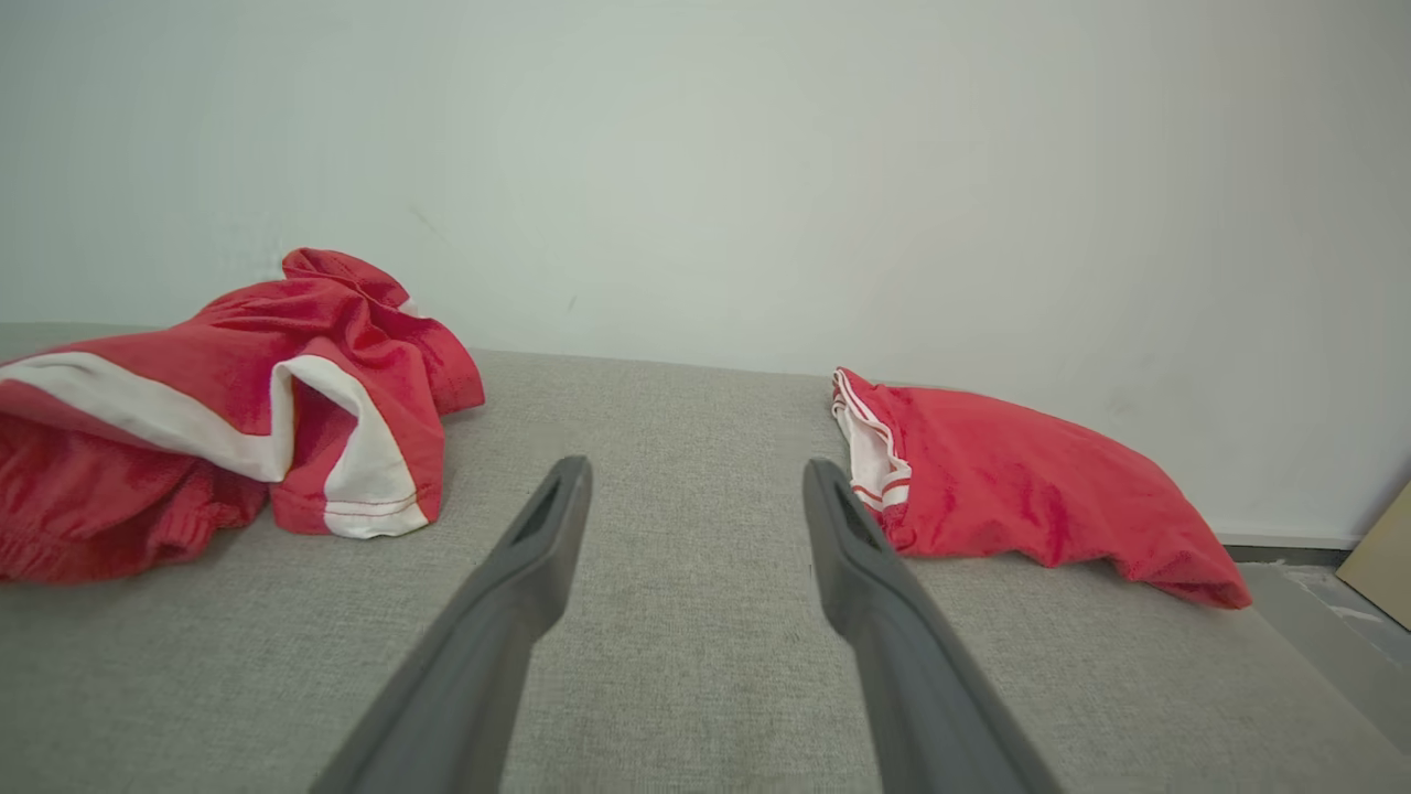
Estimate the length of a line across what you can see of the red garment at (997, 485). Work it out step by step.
Physical size: about 19.4 cm
Edge pixels: (851, 457), (1207, 526)
Size in the image = sqrt((1207 - 851)^2 + (526 - 457)^2) = 363 px
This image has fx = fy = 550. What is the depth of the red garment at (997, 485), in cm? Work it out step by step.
Distance from the camera = focal length * physical size / size in the image = 550 * 19.4 / 363 = 29.4 cm
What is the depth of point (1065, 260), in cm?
61.0
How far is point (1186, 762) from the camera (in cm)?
19.8
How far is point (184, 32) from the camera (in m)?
0.50
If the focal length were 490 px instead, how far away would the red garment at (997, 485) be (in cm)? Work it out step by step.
Distance from the camera = focal length * physical size / size in the image = 490 * 19.4 / 363 = 26.2 cm
